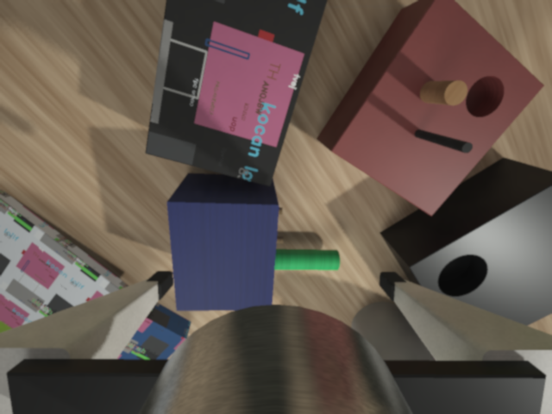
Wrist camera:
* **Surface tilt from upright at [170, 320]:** 0 degrees
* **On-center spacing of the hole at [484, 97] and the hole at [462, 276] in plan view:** 12.7 cm
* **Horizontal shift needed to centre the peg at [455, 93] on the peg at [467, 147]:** 2.4 cm
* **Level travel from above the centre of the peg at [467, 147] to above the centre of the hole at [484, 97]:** 4.4 cm
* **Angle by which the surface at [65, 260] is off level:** 11 degrees
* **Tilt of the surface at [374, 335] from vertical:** 0 degrees
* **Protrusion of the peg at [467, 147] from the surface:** 4.5 cm
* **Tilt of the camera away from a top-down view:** 23 degrees
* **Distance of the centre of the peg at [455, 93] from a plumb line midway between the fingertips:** 12.9 cm
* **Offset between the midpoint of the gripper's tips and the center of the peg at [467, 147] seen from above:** 11.2 cm
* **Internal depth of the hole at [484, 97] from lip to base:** 1.6 cm
